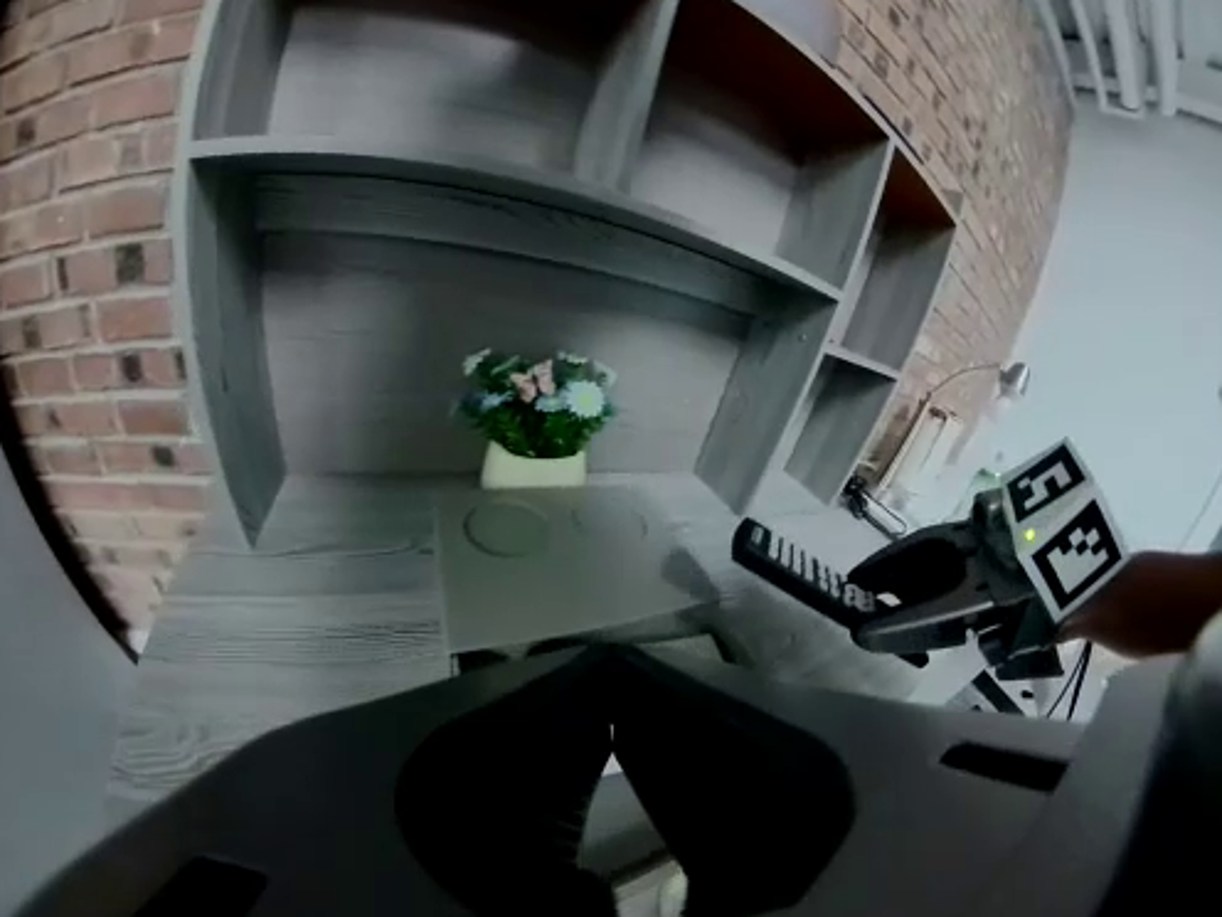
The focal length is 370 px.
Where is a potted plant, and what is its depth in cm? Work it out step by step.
Position in the image: (538, 412)
Opposite edges: (464, 419), (609, 419)
Apparent size = 609 - 464 = 145 px
Real size ~ 16.5 cm
Depth = focal length * real size / apparent size = 370 * 16.5 / 145 = 42.1 cm
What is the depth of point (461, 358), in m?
0.40
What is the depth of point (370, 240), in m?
0.29
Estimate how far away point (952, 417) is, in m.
0.72
